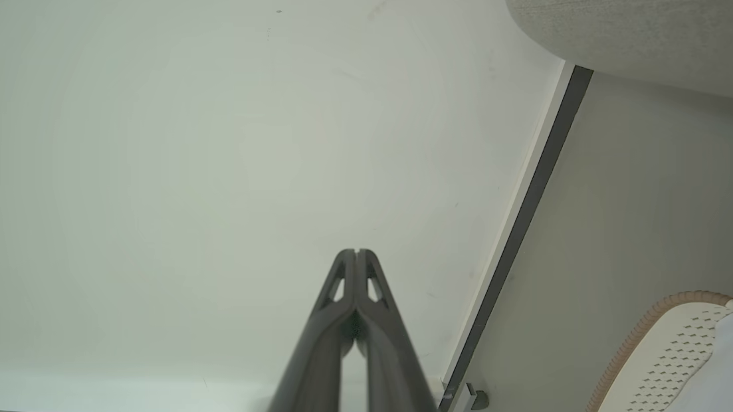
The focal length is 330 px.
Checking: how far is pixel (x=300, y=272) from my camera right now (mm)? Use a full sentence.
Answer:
The camera sees pixel (x=300, y=272) at a depth of 813 mm.
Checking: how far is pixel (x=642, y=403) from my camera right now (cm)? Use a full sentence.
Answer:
In camera coordinates, pixel (x=642, y=403) has a depth of 38.6 cm.
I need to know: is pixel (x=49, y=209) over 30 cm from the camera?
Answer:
Yes.
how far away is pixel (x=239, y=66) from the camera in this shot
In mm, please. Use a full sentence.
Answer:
The camera is separated from pixel (x=239, y=66) by 594 mm.
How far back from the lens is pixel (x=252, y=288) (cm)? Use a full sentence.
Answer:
The depth of pixel (x=252, y=288) is 82.4 cm.
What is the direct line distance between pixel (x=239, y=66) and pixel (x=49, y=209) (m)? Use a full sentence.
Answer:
The direct distance between pixel (x=239, y=66) and pixel (x=49, y=209) works out to 0.545 m.
